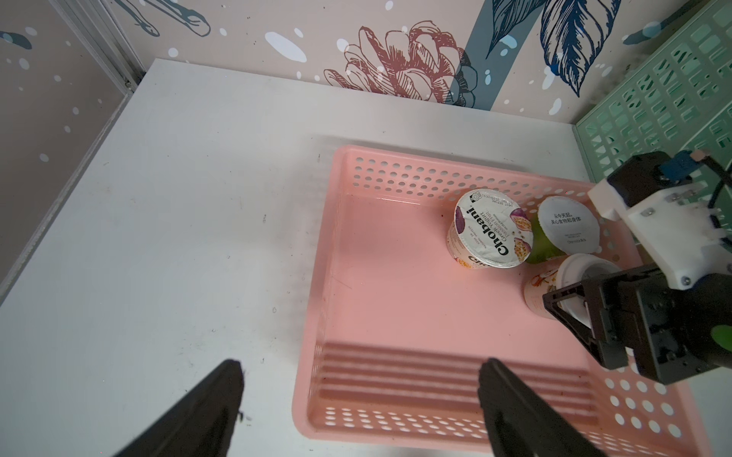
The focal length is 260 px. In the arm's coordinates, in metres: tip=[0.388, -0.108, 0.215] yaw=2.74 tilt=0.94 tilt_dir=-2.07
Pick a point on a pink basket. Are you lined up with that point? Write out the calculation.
Pink basket: at (408, 321)
Where the gripper would land, going straight down: (338, 364)
Offset right in the image ≈ 0.079 m
Offset up in the image ≈ 0.041 m
Image right, in the arm's axes = (cos(yaw), sin(yaw)) = (cos(2.74), sin(2.74)) = (-0.920, 0.391)
Image up, in the arm's axes = (-sin(yaw), cos(yaw)) = (-0.391, -0.920)
Move = offset right * image right + offset up * image up = 0.079 * (-0.920, 0.391) + 0.041 * (-0.391, -0.920) = (-0.089, -0.007) m
New position = tip + move = (0.388, -0.108) + (-0.089, -0.007) = (0.299, -0.115) m
Length of the move = sqrt((-0.089)^2 + (-0.007)^2) = 0.089 m
Lined up (within 0.02 m)? 0.089 >= 0.02, so no
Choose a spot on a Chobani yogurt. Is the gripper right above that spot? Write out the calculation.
Chobani yogurt: at (489, 234)
Where the gripper would land, going straight down: (338, 364)
Offset right in the image ≈ 0.165 m
Offset up in the image ≈ 0.124 m
Image right, in the arm's axes = (cos(yaw), sin(yaw)) = (cos(2.74), sin(2.74)) = (-0.920, 0.391)
Image up, in the arm's axes = (-sin(yaw), cos(yaw)) = (-0.391, -0.920)
Move = offset right * image right + offset up * image up = 0.165 * (-0.920, 0.391) + 0.124 * (-0.391, -0.920) = (-0.200, -0.050) m
New position = tip + move = (0.388, -0.108) + (-0.200, -0.050) = (0.188, -0.158) m
Length of the move = sqrt((-0.200)^2 + (-0.050)^2) = 0.206 m
Lined up (within 0.02 m)? 0.206 >= 0.02, so no
